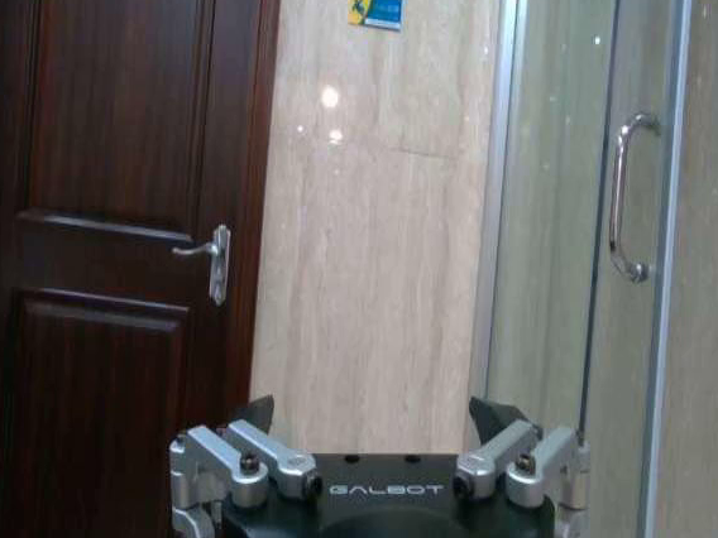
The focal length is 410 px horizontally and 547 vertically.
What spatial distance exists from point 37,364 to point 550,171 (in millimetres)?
1220

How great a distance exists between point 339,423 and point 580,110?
26.62 inches

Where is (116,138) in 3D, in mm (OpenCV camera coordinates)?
(-601, -244, 1005)

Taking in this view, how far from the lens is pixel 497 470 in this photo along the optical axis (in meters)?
0.131

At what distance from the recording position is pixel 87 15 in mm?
1001

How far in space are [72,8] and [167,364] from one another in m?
0.700

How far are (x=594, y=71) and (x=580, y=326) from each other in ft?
1.030

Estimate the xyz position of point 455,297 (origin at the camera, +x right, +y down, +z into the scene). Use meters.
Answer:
(0.226, 0.049, 0.963)

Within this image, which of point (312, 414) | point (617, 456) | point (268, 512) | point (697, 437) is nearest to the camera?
point (268, 512)

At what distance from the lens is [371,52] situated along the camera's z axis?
95.7cm

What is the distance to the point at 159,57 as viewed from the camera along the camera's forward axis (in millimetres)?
1011

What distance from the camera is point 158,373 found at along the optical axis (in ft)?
3.294

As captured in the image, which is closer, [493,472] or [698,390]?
[493,472]

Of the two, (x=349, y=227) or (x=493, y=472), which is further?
(x=349, y=227)

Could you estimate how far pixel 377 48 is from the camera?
959 millimetres

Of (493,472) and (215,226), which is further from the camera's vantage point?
(215,226)

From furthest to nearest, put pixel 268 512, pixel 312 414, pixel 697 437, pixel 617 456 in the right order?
pixel 697 437 → pixel 312 414 → pixel 617 456 → pixel 268 512

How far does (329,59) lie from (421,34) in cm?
22.3

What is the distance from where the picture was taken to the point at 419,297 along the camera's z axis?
95.6 centimetres

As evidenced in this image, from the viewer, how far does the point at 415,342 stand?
95.4cm

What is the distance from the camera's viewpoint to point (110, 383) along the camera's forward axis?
0.999 metres

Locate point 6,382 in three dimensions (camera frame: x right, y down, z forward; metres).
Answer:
(-0.865, 0.209, 0.986)

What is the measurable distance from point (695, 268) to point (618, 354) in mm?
699
